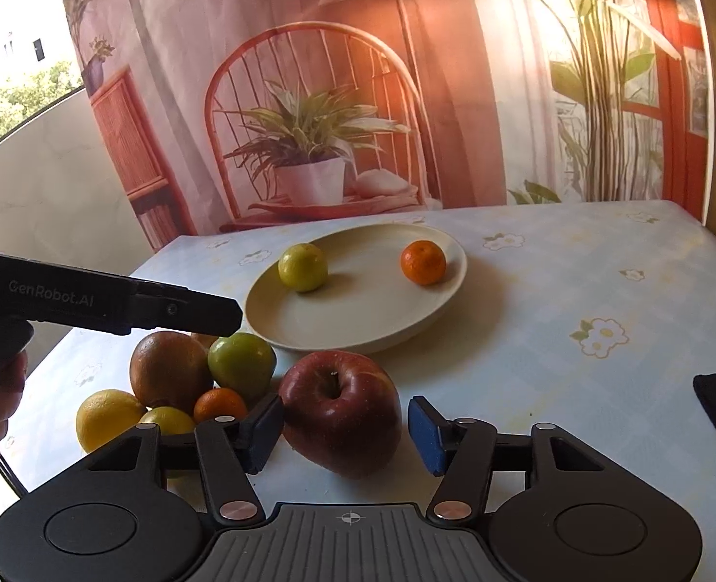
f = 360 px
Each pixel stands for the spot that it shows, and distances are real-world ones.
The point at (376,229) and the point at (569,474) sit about 34.7 cm from each other.
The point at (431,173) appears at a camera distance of 55.7 cm.
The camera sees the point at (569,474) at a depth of 6.1 cm.
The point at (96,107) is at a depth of 61.9 cm.
